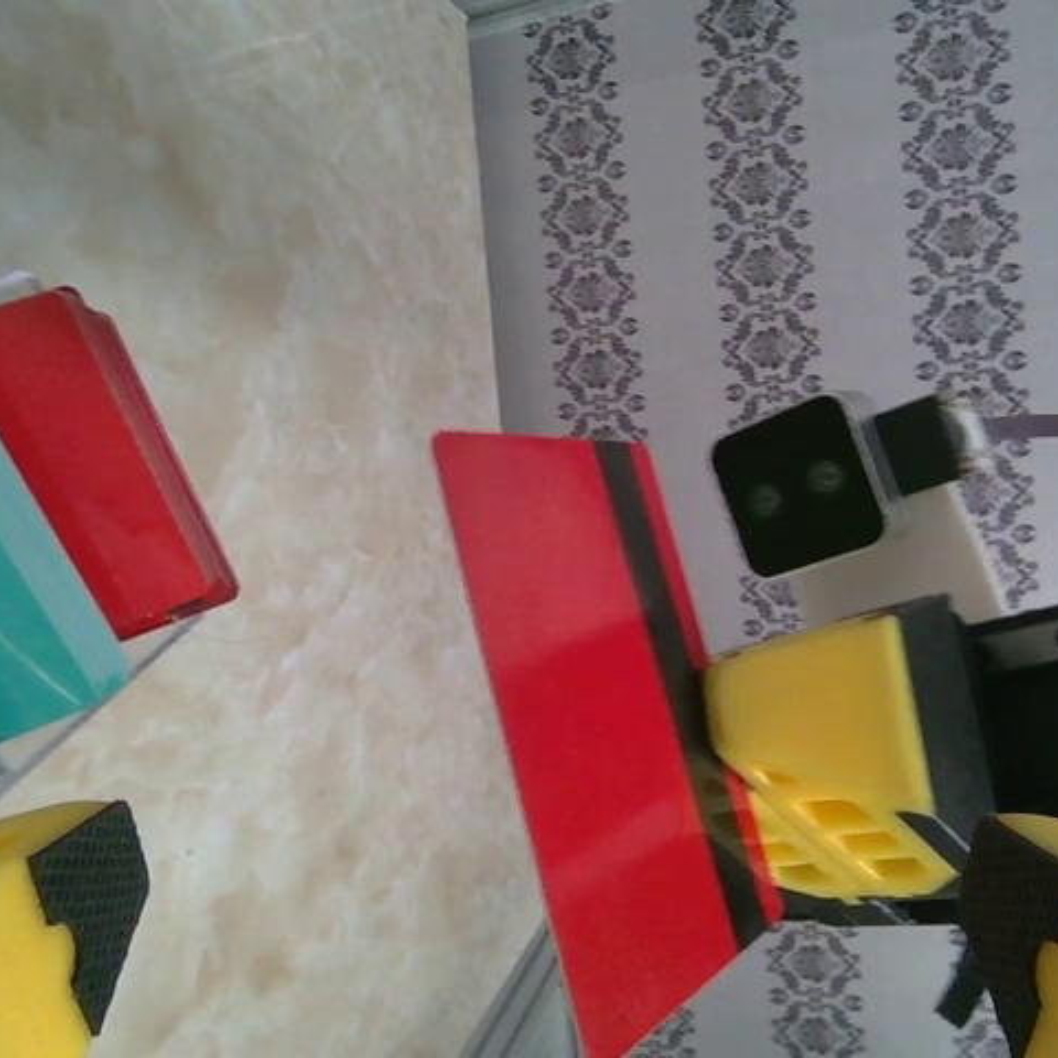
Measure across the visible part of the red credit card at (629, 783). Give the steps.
Real size: about 8.4 cm
Endpoints: (537, 439), (687, 997)
Size in pixels = sqrt((687 - 537)^2 + (997 - 439)^2) = 578 px
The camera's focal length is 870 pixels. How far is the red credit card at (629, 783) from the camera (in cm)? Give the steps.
Depth = focal length * real size / size in pixels = 870 * 8.4 / 578 = 12.6 cm
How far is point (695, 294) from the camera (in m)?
0.657
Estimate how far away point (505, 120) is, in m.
0.688
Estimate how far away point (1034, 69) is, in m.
0.574
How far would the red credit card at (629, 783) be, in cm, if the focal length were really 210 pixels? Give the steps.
Depth = focal length * real size / size in pixels = 210 * 8.4 / 578 = 3.1 cm
